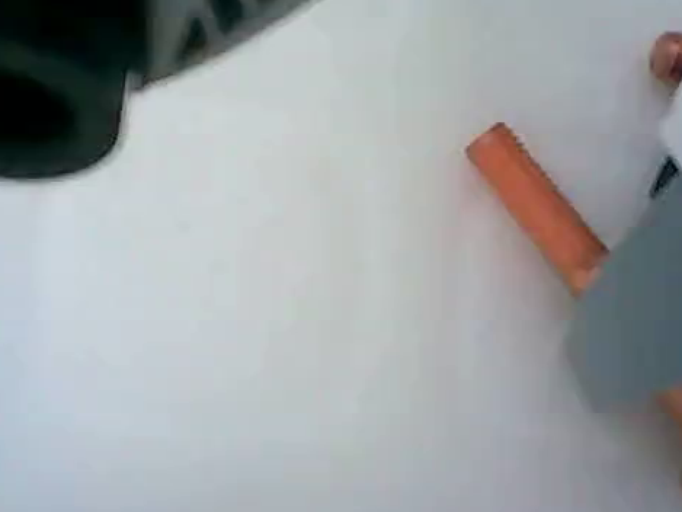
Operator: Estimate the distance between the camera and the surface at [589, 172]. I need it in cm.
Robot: About 23.4 cm
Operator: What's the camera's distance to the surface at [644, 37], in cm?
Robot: About 22.9 cm
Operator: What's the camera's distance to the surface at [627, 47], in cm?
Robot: About 23.0 cm
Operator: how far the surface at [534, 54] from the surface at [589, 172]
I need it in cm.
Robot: About 4.4 cm
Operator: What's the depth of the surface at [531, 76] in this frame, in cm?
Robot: About 23.2 cm
